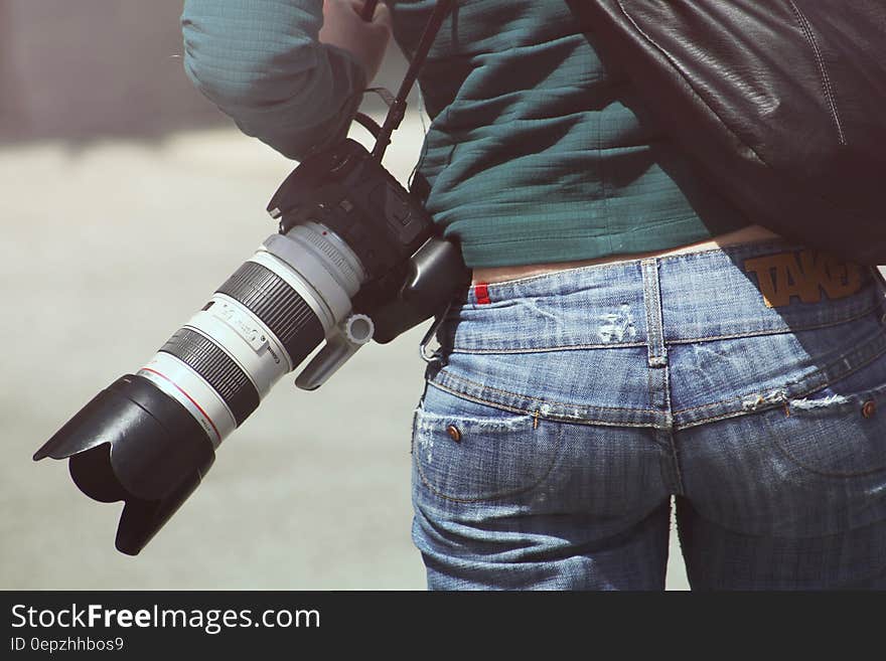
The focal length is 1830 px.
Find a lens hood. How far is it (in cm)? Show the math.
Position in the image: (135, 455)
Edge pixels: (99, 394), (169, 515)
Size in pixels = sqrt((169 - 99)^2 + (515 - 394)^2) = 140 px
True size ≈ 10.6 cm
Distance from the camera = focal length * true size / size in pixels = 1830 * 10.6 / 140 = 138.6 cm
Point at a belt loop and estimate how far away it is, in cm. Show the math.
Position in the image: (653, 314)
Edge pixels: (648, 259), (658, 366)
Size in pixels = sqrt((658 - 648)^2 + (366 - 259)^2) = 107 px
True size ≈ 7.6 cm
Distance from the camera = focal length * true size / size in pixels = 1830 * 7.6 / 107 = 130.0 cm
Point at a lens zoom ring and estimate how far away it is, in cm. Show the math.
Position in the image: (276, 308)
Edge pixels: (237, 270), (316, 346)
Size in pixels = sqrt((316 - 237)^2 + (346 - 270)^2) = 110 px
True size ≈ 8.5 cm
Distance from the camera = focal length * true size / size in pixels = 1830 * 8.5 / 110 = 141.4 cm
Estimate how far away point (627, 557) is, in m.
1.36
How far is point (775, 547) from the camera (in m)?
1.33
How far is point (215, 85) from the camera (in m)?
1.33
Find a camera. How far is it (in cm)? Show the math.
Position in the image: (264, 335)
Edge pixels: (89, 495), (418, 196)
Size in pixels = sqrt((418 - 89)^2 + (495 - 196)^2) = 445 px
True size ≈ 34.4 cm
Distance from the camera = focal length * true size / size in pixels = 1830 * 34.4 / 445 = 141.5 cm
